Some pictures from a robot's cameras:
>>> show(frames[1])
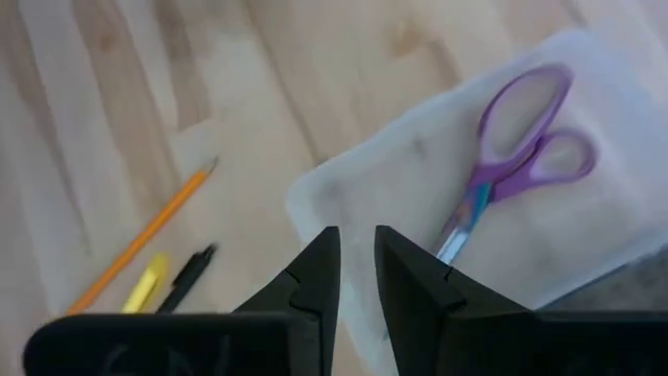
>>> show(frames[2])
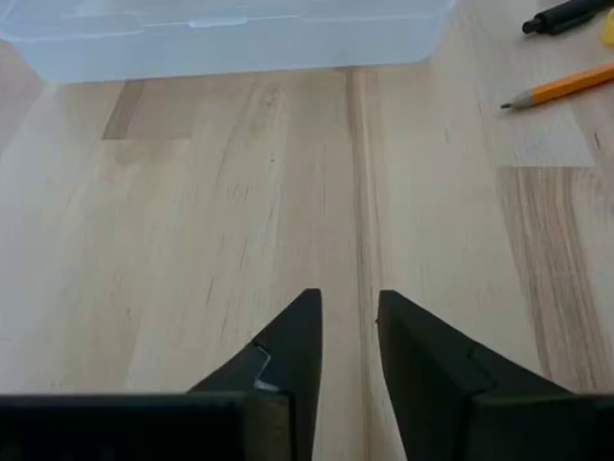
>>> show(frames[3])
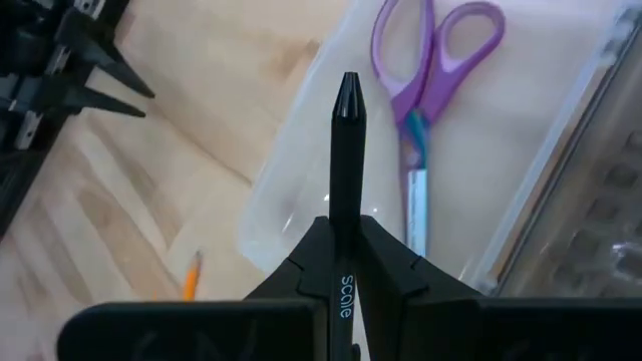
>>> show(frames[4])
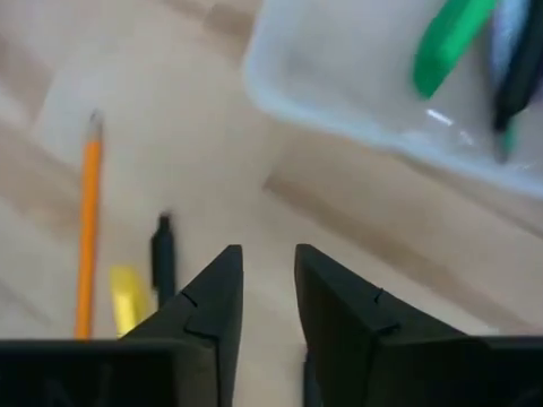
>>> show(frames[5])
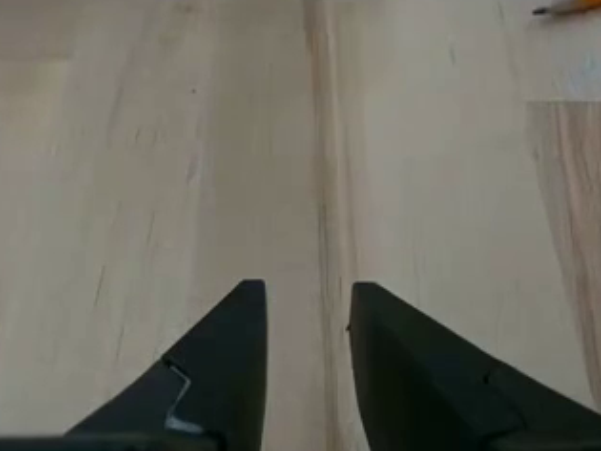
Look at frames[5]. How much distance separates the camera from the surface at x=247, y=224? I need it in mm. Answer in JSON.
{"answer_mm": 160}
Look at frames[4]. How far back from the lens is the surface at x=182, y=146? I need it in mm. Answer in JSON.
{"answer_mm": 184}
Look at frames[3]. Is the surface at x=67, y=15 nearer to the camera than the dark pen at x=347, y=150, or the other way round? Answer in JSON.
{"answer": "dark pen at x=347, y=150"}
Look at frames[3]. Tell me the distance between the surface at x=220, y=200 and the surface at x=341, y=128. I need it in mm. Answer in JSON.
{"answer_mm": 196}
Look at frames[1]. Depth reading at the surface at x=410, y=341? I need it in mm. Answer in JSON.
{"answer_mm": 77}
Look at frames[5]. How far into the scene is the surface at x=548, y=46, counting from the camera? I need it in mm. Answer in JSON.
{"answer_mm": 194}
